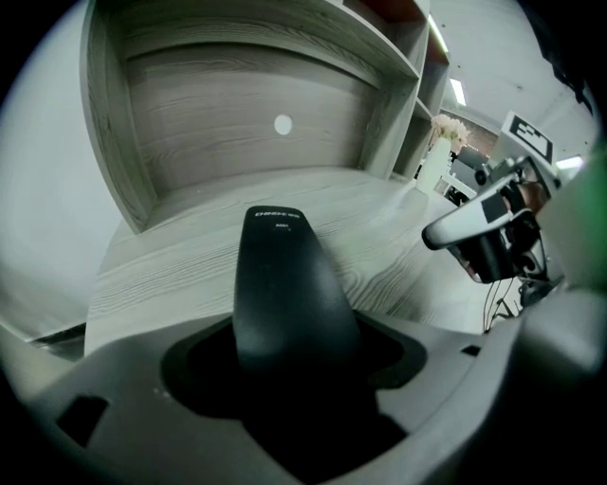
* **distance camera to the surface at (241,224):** 0.178 meters.
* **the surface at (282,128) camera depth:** 0.278 meters.
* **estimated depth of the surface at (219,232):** 0.164 meters.
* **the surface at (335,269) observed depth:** 0.146 meters.
